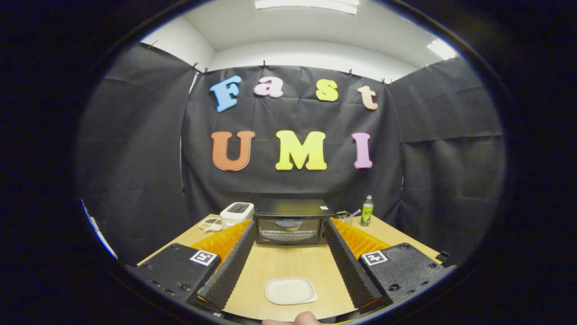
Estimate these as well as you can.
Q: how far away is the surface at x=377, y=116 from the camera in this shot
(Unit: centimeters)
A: 103.7
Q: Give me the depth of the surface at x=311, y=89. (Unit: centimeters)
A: 102.8
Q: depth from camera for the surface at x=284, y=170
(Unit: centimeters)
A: 96.8
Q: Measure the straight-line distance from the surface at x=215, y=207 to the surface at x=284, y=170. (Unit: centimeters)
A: 58.1
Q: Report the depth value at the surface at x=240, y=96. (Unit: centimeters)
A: 95.5
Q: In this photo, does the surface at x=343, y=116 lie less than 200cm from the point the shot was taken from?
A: yes
